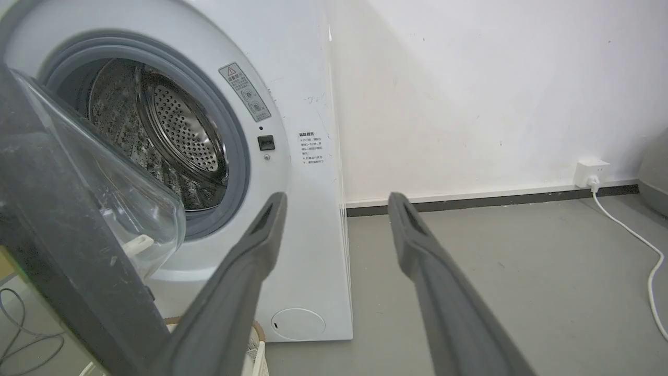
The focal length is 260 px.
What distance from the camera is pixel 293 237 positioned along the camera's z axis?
430mm

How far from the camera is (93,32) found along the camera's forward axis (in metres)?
0.31

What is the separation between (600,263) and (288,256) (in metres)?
0.86

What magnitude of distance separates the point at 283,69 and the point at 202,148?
1.891 ft

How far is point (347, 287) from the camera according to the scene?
485mm

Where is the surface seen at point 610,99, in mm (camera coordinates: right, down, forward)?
(908, -283, 789)

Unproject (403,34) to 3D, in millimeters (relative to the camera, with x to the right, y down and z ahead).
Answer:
(203, -435, 729)

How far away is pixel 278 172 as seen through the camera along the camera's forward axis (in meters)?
0.40

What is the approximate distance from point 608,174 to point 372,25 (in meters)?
1.01

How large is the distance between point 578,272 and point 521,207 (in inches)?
12.88

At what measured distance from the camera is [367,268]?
2.543 feet

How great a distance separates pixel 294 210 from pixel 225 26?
0.849ft

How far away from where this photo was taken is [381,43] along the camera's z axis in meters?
0.74

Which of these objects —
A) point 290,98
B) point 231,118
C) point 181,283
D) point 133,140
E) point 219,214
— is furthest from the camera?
point 133,140

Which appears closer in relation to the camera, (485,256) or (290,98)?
(290,98)

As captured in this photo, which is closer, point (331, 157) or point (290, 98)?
point (290, 98)

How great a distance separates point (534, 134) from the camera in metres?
0.85

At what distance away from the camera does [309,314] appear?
519 mm

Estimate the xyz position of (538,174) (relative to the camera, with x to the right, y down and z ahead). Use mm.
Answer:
(748, -44, 913)

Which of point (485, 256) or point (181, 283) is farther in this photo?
point (485, 256)

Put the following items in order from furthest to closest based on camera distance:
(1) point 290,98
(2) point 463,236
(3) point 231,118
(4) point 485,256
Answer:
1. (2) point 463,236
2. (4) point 485,256
3. (3) point 231,118
4. (1) point 290,98

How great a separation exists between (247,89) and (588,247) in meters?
1.01

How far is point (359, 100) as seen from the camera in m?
0.81
